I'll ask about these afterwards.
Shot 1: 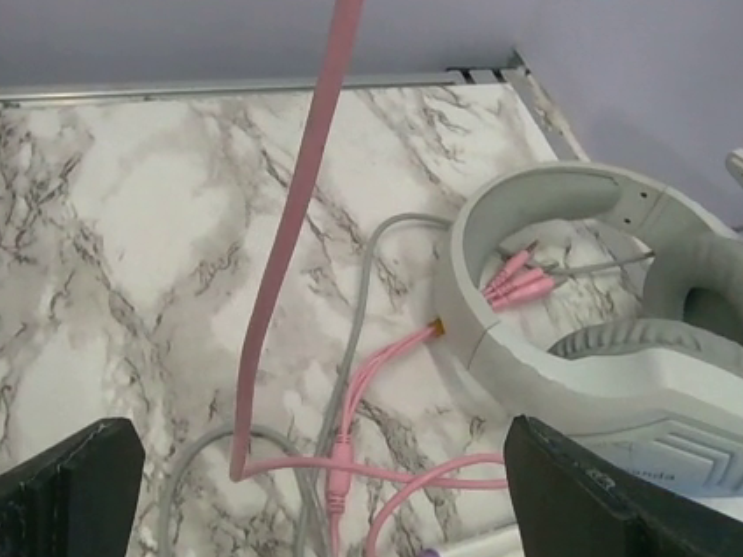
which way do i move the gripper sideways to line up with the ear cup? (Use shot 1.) right
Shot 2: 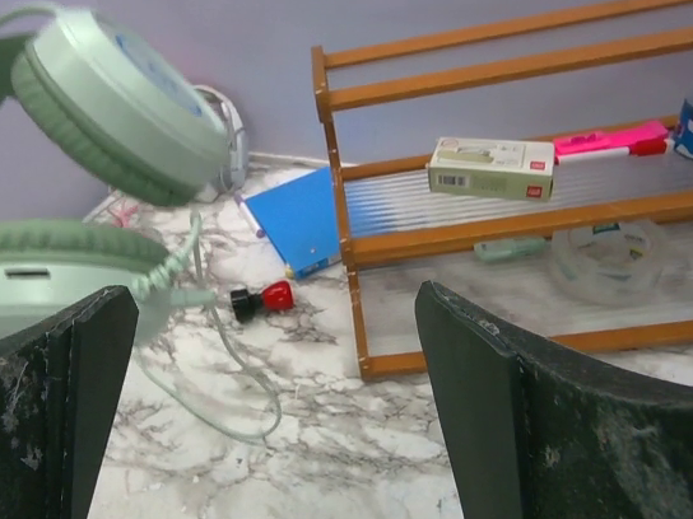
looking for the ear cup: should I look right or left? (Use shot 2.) left
